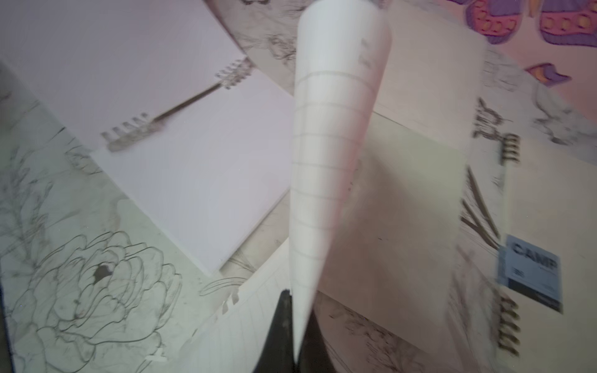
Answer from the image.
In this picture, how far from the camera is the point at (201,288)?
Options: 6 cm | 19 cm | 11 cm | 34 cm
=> 19 cm
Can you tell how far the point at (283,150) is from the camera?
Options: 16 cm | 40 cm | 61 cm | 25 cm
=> 25 cm
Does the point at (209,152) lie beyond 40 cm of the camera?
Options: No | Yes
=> No
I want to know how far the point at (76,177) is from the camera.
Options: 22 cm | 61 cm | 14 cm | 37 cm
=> 22 cm
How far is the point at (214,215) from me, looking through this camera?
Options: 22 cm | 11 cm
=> 22 cm
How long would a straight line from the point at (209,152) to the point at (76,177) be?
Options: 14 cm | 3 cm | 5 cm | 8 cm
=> 14 cm
